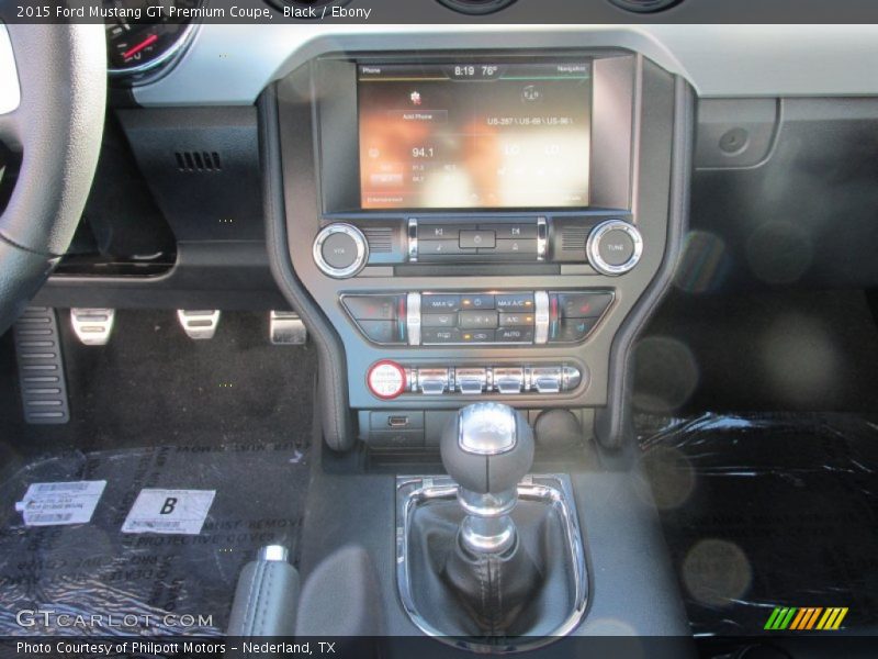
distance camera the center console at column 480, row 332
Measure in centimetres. 102.6
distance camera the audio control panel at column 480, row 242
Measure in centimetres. 101.4
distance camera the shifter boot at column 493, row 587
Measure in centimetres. 96.6
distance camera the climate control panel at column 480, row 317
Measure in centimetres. 102.4
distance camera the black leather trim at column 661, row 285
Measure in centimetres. 103.3
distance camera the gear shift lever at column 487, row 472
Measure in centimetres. 89.9
